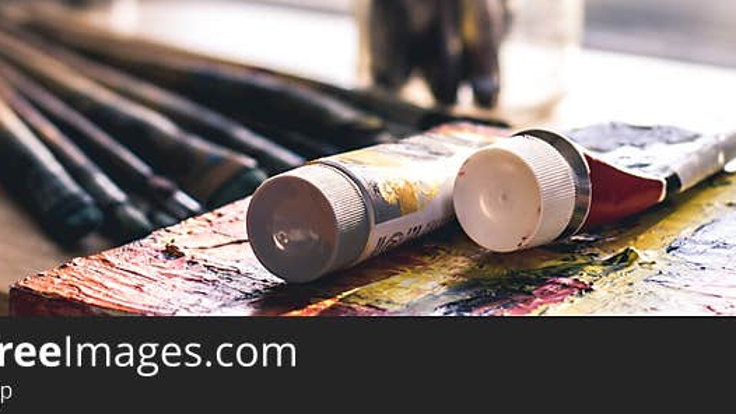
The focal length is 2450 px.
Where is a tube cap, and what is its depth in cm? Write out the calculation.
Location: (307, 223)
Edge pixels: (249, 241), (365, 204)
Size in pixels = sqrt((365 - 249)^2 + (241 - 204)^2) = 122 px
Real size ≈ 3.2 cm
Distance from the camera = focal length * real size / size in pixels = 2450 * 3.2 / 122 = 64.3 cm
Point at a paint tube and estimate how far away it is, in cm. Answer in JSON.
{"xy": [585, 176], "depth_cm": 65.8}
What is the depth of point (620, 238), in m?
0.672
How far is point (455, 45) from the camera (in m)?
0.871
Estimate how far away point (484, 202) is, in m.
0.658
